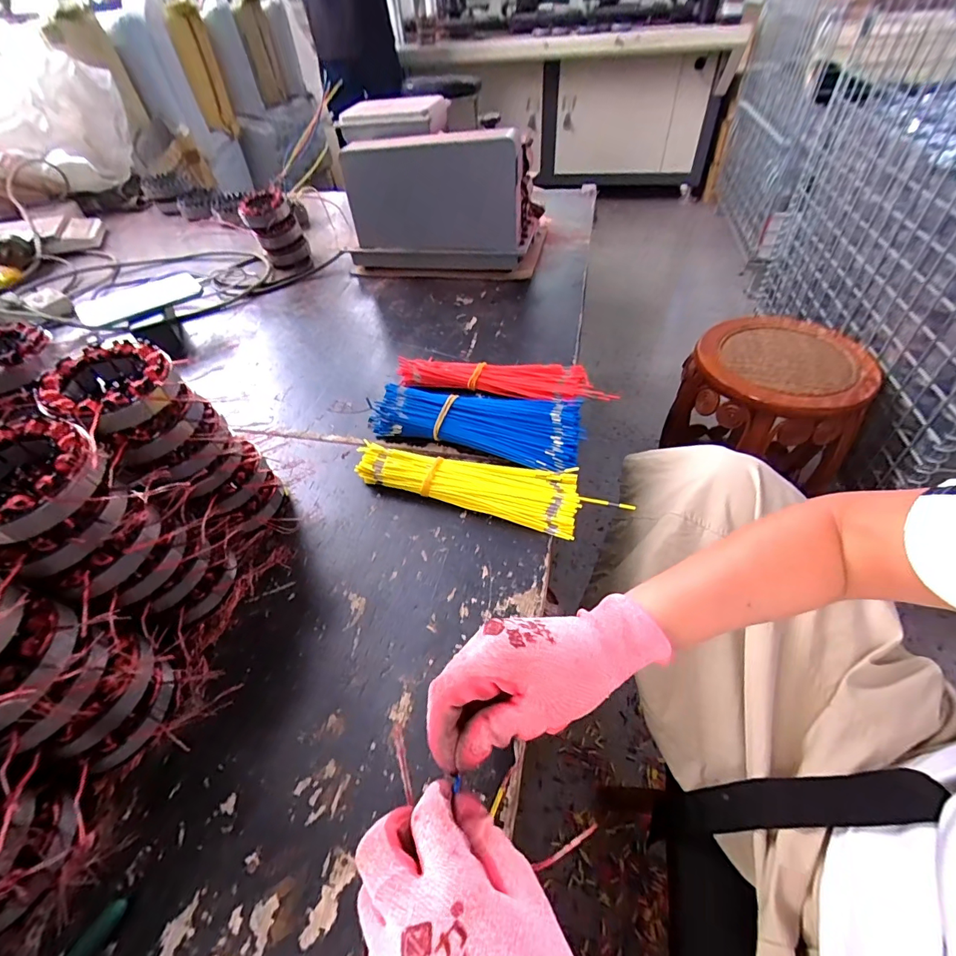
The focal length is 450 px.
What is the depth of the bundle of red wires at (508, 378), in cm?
59.7
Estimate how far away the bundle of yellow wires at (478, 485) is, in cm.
47.9
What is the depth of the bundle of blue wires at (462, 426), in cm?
53.5
